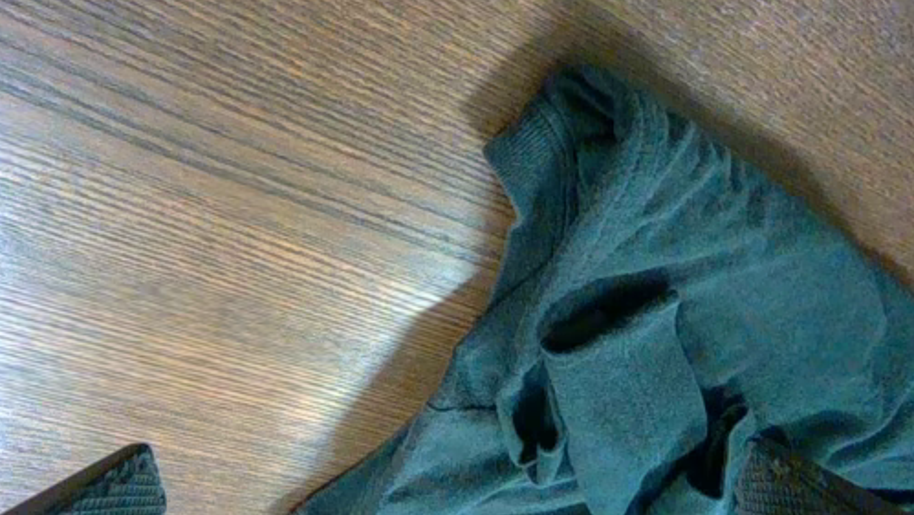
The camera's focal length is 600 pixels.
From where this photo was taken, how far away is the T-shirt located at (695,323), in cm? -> 20.9
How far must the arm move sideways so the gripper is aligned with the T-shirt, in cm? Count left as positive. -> -8.6
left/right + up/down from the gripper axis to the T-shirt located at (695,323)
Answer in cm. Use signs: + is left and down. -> [-8.6, 3.9]
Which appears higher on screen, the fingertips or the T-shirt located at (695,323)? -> the T-shirt located at (695,323)
